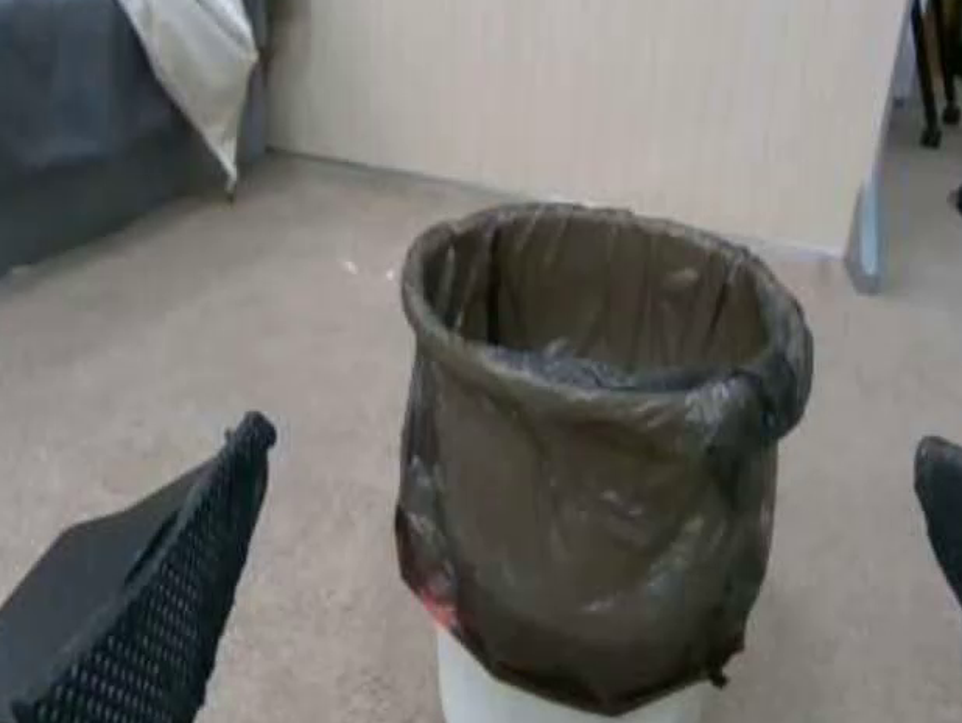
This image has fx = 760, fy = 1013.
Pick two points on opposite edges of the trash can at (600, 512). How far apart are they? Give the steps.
Physical size ≈ 23.1 cm
Edges: (397, 507), (771, 517)
Size in the image = √((771 - 397)² + (517 - 507)²) = 374 px
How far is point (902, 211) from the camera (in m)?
1.644
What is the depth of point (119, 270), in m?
1.081
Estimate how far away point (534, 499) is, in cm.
40.4
